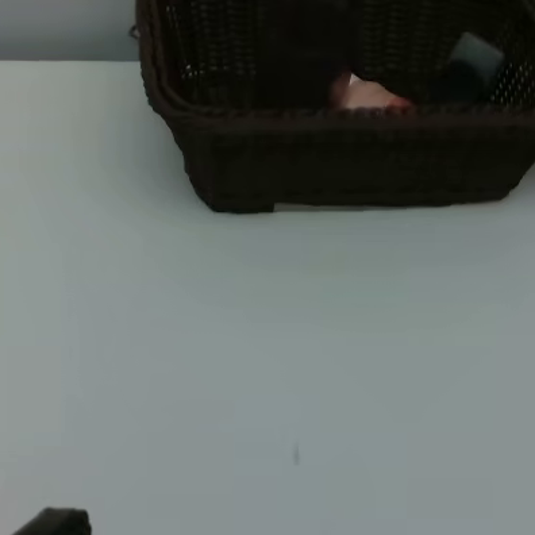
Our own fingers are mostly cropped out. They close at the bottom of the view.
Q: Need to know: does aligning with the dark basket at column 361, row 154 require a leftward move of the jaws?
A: No
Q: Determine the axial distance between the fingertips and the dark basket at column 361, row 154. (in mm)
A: Roughly 431 mm
